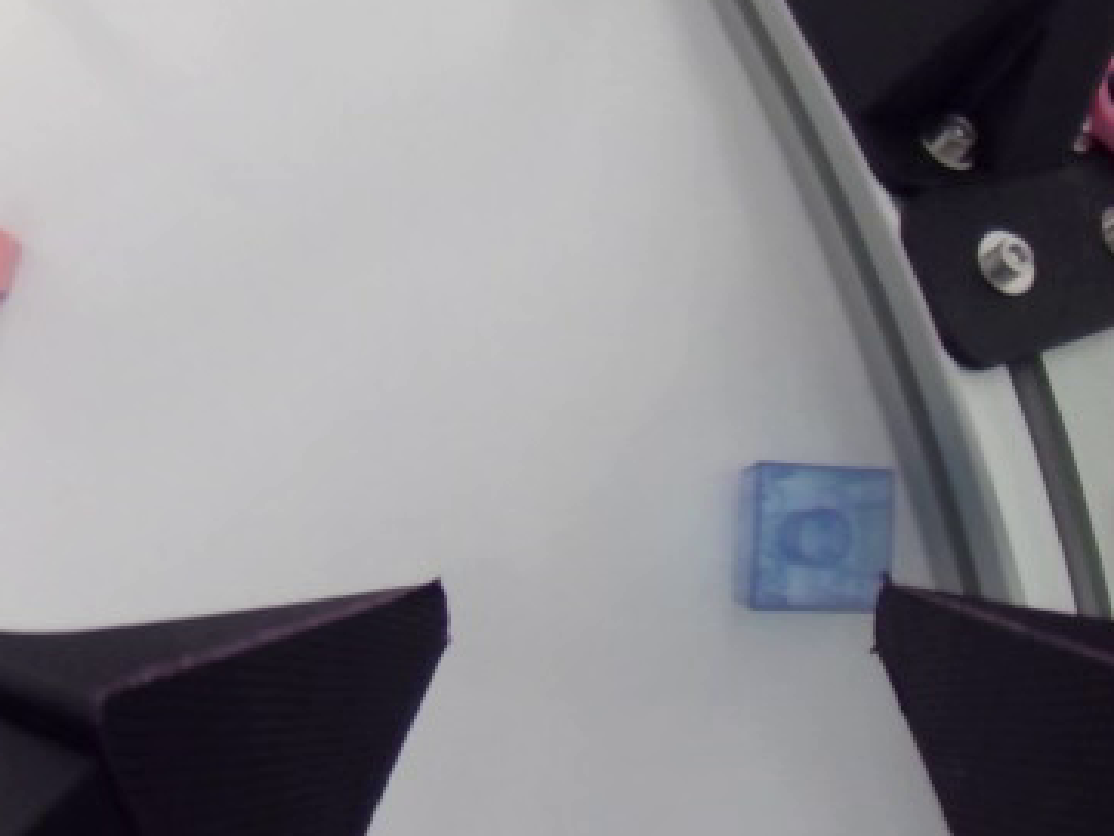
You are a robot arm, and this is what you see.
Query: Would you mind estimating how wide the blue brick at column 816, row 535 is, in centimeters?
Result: 3.3 cm
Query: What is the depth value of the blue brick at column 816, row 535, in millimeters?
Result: 145 mm
